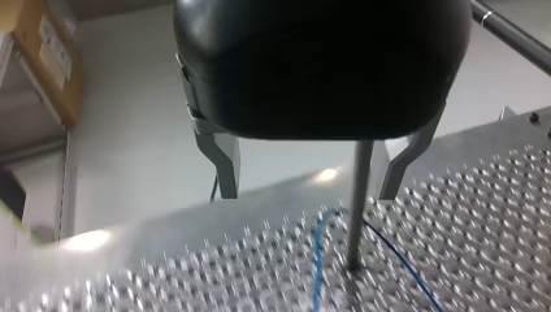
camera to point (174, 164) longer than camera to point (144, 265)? yes
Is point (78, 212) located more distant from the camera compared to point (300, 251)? yes
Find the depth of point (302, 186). approx. 41.8 centimetres
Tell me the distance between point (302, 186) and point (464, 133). approx. 20.2 centimetres
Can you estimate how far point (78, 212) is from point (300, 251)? approx. 116.9 centimetres
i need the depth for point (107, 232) approx. 39.7 centimetres
